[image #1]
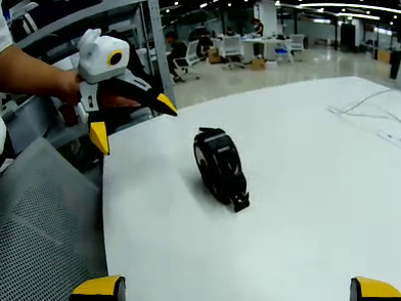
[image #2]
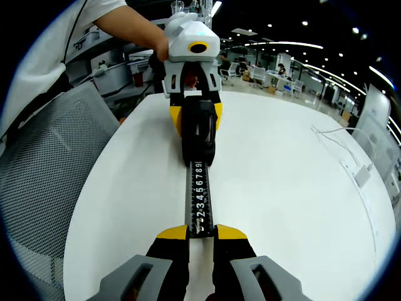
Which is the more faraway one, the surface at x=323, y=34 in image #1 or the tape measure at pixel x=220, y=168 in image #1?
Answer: surface at x=323, y=34 in image #1
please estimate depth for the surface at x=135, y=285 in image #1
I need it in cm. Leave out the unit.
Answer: 19.9
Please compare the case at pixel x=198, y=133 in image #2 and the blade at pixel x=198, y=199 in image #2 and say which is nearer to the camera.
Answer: blade
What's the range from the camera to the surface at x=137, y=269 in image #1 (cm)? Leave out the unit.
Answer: 21.9
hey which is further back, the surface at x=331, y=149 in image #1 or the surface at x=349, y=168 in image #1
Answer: surface at x=331, y=149 in image #1
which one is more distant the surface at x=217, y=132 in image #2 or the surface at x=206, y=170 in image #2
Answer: surface at x=217, y=132 in image #2
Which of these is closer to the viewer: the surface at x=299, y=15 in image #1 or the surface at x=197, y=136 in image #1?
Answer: surface at x=197, y=136 in image #1
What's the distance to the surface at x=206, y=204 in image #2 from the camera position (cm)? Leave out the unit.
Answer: 13.8
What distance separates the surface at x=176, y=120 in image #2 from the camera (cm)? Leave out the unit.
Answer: 20.1
